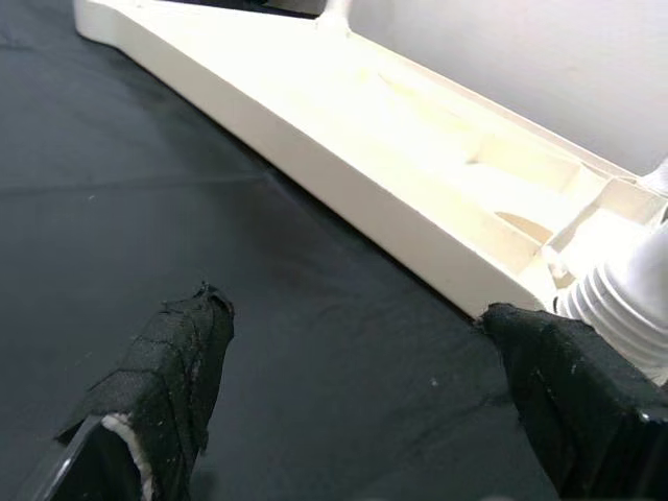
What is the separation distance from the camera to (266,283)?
228 mm

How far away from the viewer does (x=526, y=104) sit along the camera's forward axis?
2.073 feet

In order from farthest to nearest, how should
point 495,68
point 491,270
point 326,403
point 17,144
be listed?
point 495,68 > point 17,144 > point 491,270 > point 326,403

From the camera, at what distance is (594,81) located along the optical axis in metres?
0.559

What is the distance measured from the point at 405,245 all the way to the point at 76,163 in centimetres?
21.3

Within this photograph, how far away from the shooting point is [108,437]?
0.056 meters

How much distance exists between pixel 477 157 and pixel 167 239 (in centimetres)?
33.2

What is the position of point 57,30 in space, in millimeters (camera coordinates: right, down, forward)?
(-284, -227, 422)

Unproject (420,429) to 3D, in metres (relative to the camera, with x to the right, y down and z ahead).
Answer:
(0.037, 0.078, 0.183)

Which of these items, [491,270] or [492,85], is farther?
[492,85]

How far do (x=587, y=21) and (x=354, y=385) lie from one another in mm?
611

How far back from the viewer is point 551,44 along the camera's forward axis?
589mm

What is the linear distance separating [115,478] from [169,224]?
202 mm

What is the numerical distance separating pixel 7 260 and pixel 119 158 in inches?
4.39

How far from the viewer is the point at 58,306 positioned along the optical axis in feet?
0.590

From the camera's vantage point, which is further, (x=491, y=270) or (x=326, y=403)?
(x=491, y=270)

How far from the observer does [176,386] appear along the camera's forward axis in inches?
2.74

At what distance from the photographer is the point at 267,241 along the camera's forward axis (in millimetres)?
256

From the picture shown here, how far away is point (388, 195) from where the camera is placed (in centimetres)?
25.0

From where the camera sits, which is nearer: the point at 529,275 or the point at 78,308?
the point at 78,308

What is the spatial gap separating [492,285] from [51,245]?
0.225 m

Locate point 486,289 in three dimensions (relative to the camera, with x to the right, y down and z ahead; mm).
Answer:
(81, 20, 226)

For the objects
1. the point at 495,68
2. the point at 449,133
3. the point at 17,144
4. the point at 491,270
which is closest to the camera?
the point at 491,270
